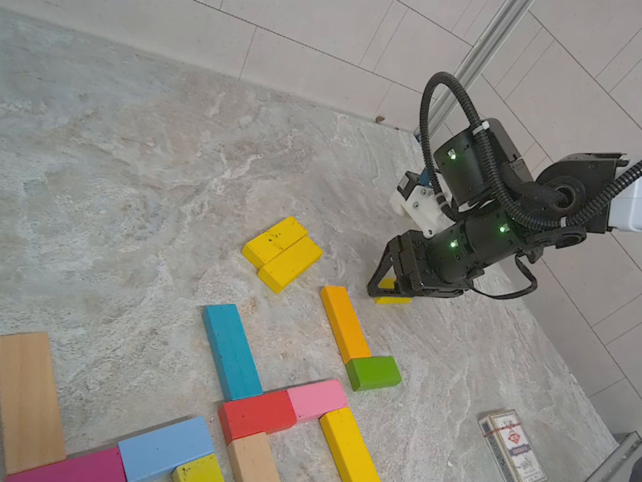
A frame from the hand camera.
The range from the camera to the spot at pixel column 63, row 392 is 12.2 inches.
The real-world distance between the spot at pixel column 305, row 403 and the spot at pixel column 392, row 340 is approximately 6.4 inches.
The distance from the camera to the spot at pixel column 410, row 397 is 18.0 inches.
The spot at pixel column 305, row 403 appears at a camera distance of 14.9 inches.
